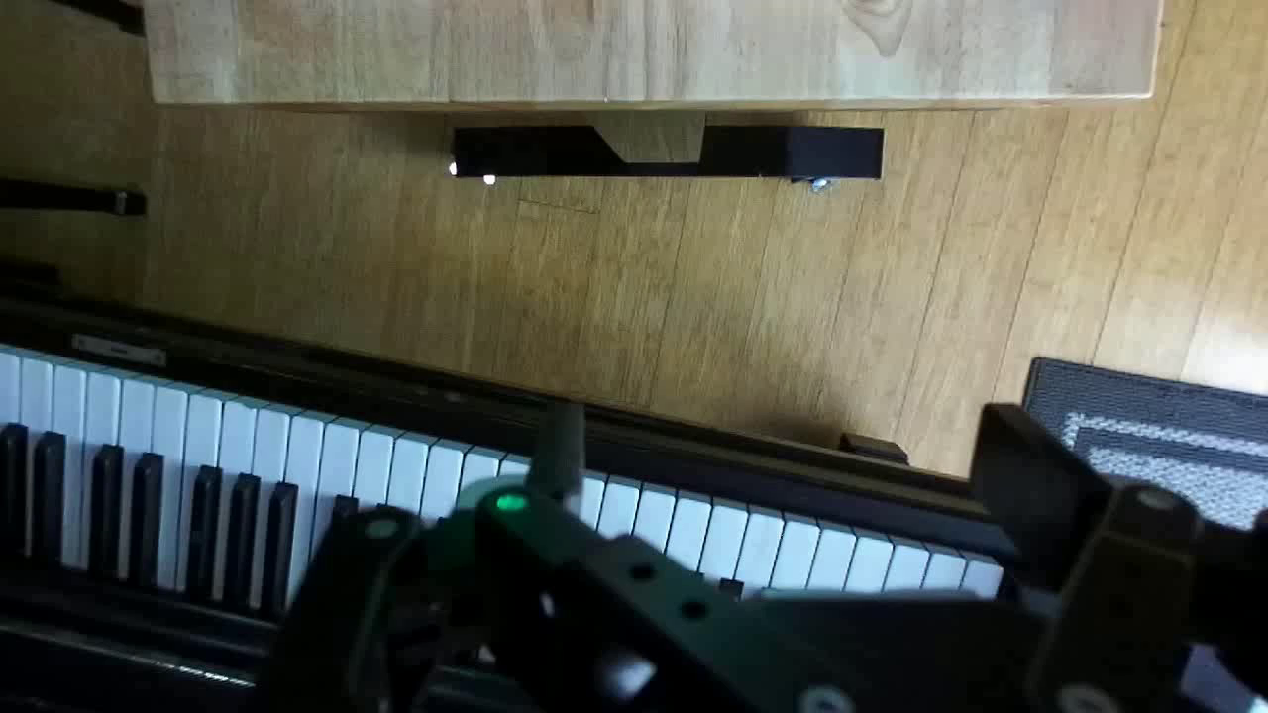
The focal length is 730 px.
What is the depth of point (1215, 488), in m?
1.188
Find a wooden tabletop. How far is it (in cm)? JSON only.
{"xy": [643, 53], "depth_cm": 43.9}
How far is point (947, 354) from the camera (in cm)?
121.3
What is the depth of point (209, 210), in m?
1.283
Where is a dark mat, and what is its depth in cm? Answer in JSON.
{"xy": [1169, 435], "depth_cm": 117.9}
